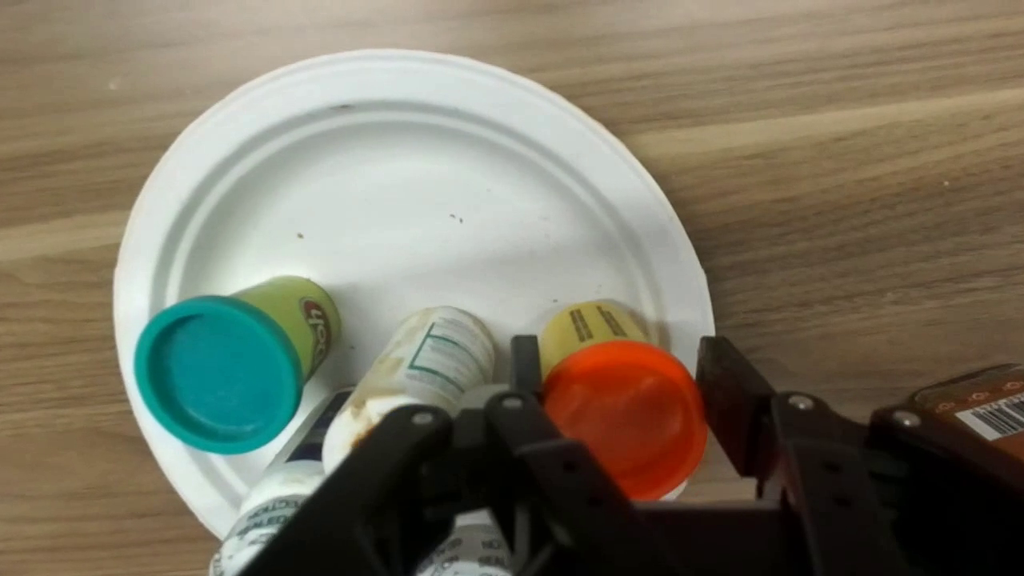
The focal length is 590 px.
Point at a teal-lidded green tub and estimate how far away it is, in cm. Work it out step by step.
Location: (218, 374)
Opposite edges: (224, 296), (261, 446)
Size in the image = sqrt((261 - 224)^2 + (446 - 296)^2) = 154 px
Physical size: about 4.8 cm
Distance = focal length * physical size / size in the image = 590 * 4.8 / 154 = 18.4 cm
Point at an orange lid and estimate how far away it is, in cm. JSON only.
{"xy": [624, 417], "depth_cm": 16.0}
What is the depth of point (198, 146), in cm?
19.3
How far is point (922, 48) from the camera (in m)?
0.190
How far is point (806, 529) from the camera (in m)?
0.081
